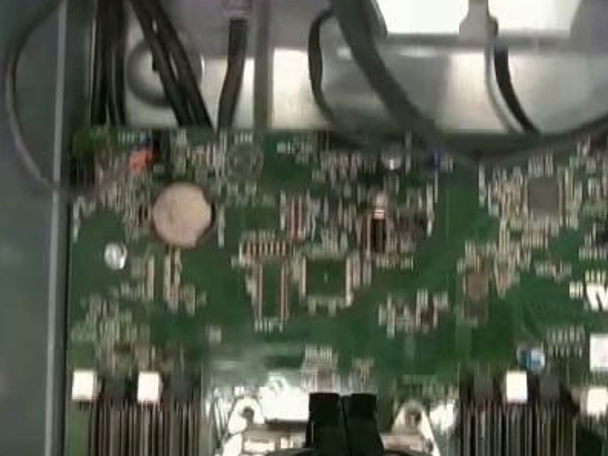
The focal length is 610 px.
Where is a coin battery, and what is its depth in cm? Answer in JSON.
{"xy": [181, 211], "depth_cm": 20.3}
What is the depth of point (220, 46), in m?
0.228
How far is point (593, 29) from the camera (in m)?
0.224
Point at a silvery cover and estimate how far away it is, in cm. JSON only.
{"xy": [413, 421], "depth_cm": 20.3}
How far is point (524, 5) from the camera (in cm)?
12.8
